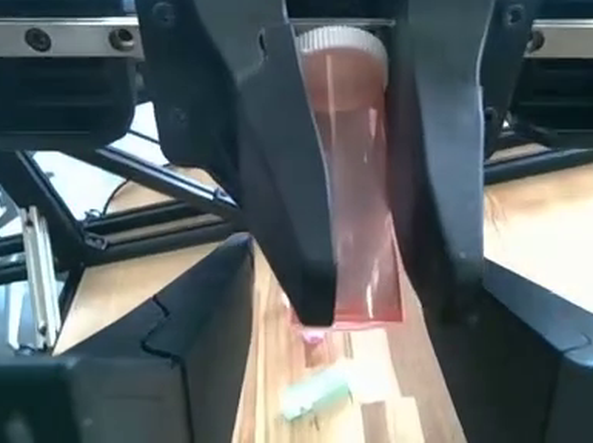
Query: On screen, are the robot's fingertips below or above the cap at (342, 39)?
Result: The robot's fingertips appear below the cap at (342, 39) in the picture.
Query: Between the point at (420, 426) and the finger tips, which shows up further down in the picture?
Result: In the picture, the point at (420, 426) appears further down.
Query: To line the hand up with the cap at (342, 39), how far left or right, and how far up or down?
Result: Roughly 0.001 m to the left and 0.043 m up.
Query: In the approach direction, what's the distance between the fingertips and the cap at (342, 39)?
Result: Something like 0.016 m.
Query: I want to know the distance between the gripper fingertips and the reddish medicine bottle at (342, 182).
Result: Something like 0.017 m.
